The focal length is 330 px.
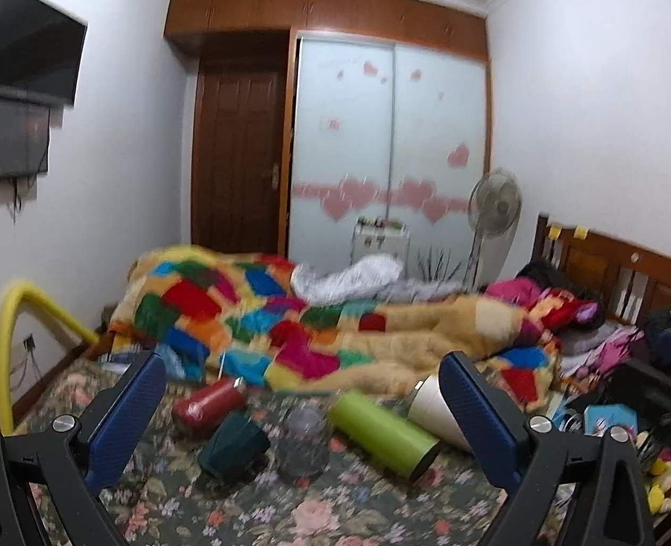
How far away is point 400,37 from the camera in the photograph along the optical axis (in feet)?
6.19

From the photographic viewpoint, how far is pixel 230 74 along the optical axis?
243.3 centimetres

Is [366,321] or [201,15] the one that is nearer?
[366,321]

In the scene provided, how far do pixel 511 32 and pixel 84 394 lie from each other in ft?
9.28

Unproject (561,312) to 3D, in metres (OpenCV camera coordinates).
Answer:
(0.834, 0.150, 0.991)

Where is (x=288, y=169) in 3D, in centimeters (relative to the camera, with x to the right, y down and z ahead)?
(-31.4, -70.2, 214.2)

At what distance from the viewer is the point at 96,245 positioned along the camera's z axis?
4.749 ft

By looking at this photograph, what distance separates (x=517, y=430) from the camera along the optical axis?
0.237 feet

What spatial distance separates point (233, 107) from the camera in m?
2.52

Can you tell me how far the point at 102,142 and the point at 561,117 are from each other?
2528mm

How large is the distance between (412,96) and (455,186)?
729 millimetres

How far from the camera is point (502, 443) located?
0.07 m

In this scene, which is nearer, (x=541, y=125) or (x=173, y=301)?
(x=173, y=301)

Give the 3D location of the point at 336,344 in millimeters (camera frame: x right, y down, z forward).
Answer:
(4, 192, 870)

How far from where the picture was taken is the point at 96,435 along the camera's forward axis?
6.3cm

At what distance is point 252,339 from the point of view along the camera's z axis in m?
0.89

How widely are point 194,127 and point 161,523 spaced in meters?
2.97

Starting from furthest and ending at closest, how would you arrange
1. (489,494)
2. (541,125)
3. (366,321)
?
(541,125) > (366,321) > (489,494)

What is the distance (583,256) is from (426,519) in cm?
144.7

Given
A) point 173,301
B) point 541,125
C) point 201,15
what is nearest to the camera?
point 173,301

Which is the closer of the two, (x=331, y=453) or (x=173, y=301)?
(x=331, y=453)

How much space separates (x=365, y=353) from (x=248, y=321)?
36.1 cm

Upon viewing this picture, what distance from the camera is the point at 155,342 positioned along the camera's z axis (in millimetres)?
749
